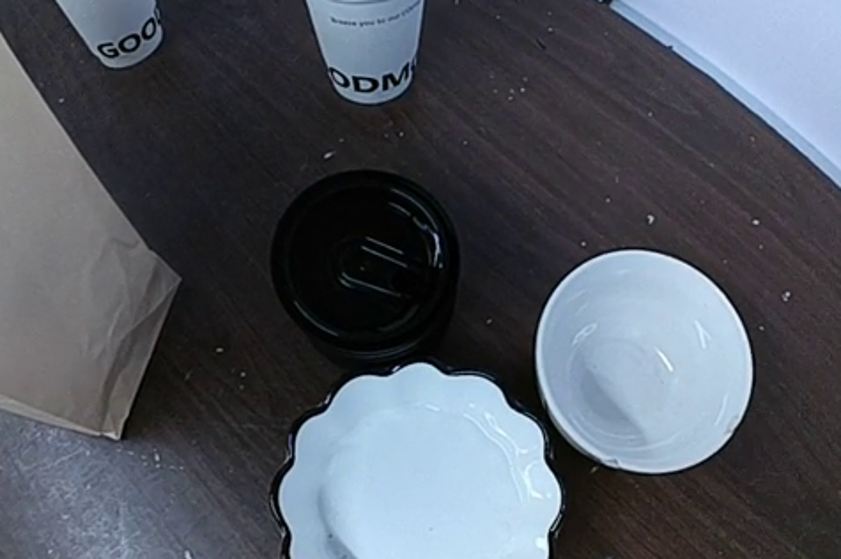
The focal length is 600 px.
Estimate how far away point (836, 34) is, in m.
0.355
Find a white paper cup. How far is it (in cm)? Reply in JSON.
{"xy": [108, 4], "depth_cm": 38.0}
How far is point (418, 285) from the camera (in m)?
0.290
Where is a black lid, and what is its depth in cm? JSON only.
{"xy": [363, 248], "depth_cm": 29.8}
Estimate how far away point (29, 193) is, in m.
0.205
